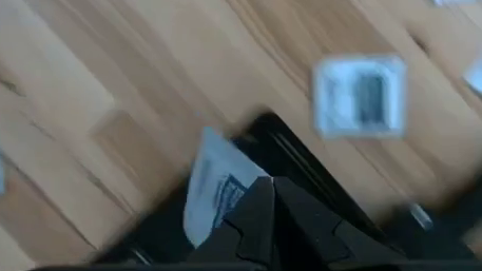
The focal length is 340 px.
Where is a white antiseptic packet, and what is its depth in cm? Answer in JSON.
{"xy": [360, 82], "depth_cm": 22.1}
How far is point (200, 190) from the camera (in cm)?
23.1
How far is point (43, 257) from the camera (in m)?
0.25
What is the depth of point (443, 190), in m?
0.23
